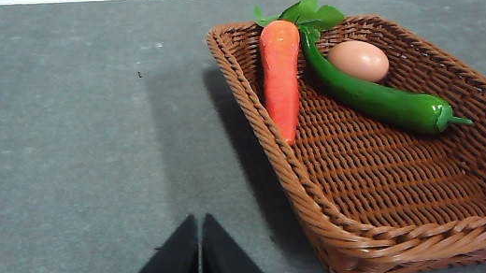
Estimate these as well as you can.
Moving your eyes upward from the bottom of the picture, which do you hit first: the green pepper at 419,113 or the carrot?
The green pepper.
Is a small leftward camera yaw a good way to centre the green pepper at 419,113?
No.
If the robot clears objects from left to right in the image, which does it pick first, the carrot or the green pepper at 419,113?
The carrot.
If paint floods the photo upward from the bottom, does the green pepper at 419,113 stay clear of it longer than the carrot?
No.
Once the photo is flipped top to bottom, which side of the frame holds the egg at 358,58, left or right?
Right.
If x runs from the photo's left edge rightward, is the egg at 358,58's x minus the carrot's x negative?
No.
